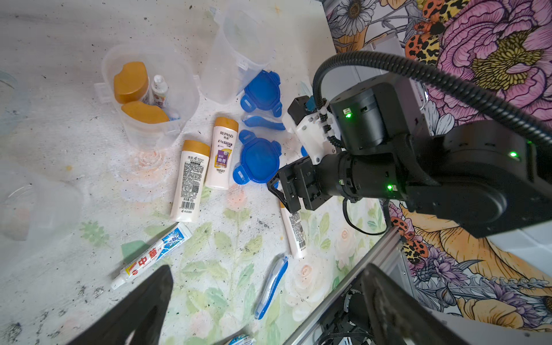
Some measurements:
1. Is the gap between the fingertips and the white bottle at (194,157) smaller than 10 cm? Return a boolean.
false
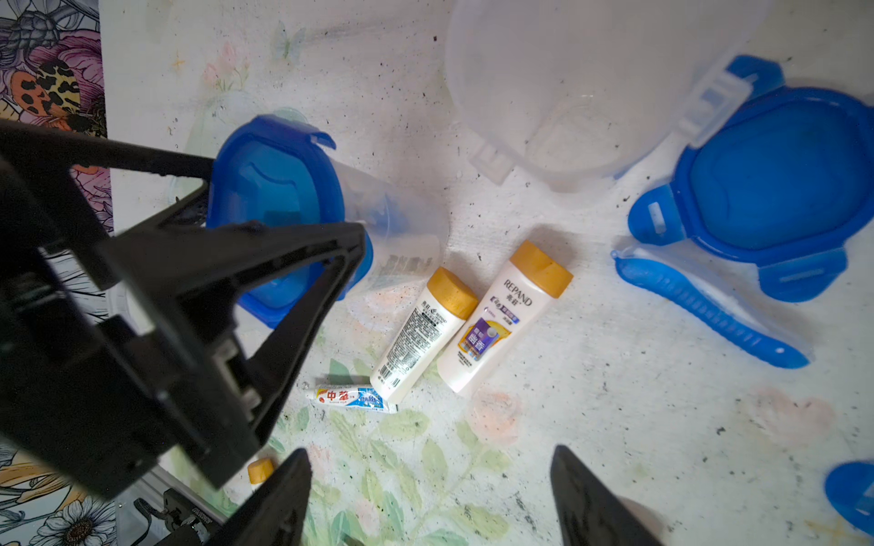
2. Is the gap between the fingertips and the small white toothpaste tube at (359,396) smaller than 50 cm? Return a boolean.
true
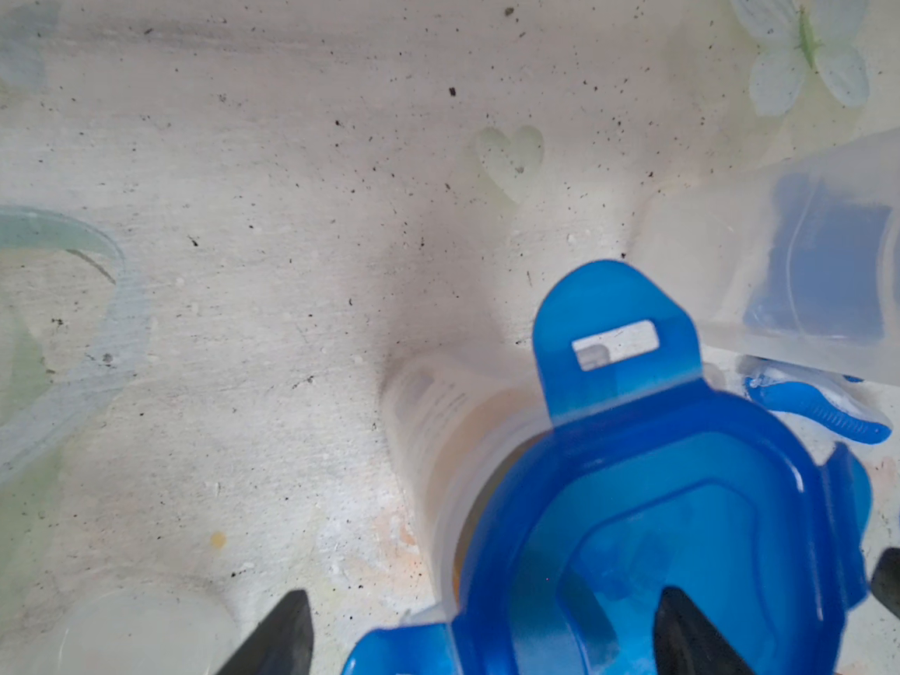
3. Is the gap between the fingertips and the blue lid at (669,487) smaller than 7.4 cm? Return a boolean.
true
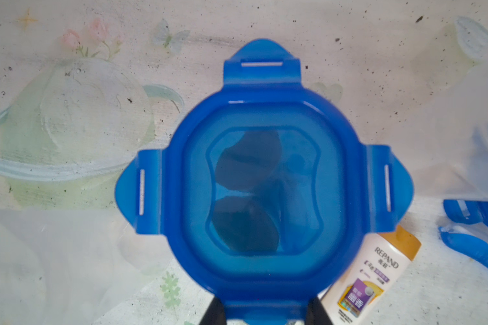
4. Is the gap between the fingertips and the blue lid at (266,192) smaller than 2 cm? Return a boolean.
false
